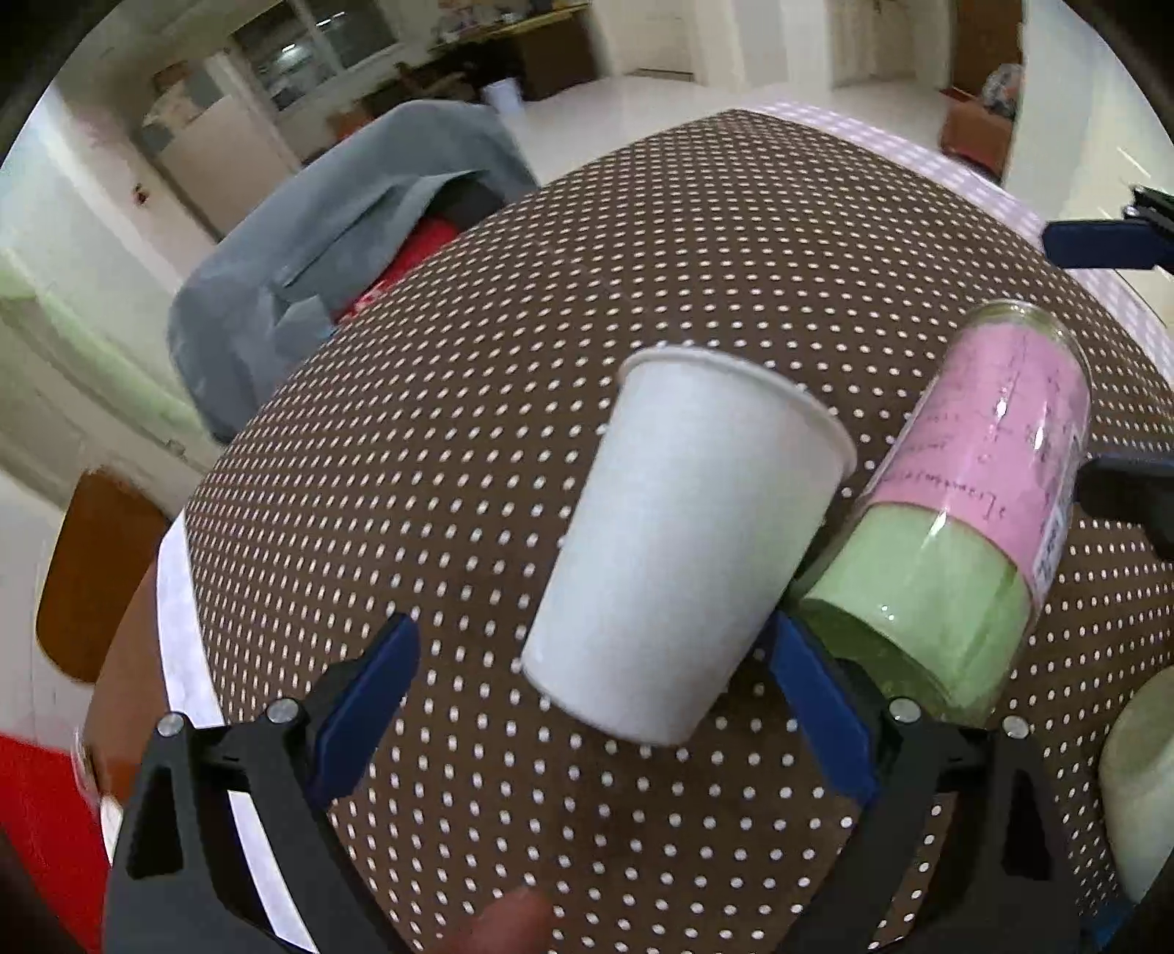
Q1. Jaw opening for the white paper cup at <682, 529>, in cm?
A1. Approximately 6 cm.

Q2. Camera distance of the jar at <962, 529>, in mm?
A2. I'd say 75 mm.

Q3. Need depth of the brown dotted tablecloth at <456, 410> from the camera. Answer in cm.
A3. Roughly 20 cm.

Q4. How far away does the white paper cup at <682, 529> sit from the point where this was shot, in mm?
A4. It's 98 mm away.

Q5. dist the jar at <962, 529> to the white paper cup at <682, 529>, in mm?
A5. That's roughly 67 mm.

